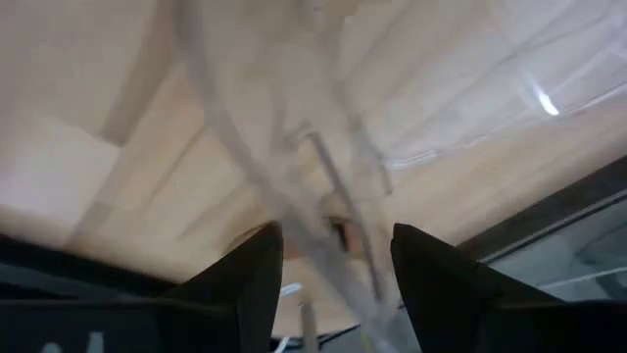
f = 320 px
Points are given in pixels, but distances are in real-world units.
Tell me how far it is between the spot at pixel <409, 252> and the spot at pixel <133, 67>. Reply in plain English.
Close to 14.7 centimeters.
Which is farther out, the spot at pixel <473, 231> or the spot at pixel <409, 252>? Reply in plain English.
I think the spot at pixel <473, 231>.
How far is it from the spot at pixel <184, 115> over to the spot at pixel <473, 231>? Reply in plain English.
25.2 centimeters
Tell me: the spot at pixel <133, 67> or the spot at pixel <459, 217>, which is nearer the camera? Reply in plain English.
The spot at pixel <133, 67>, I think.
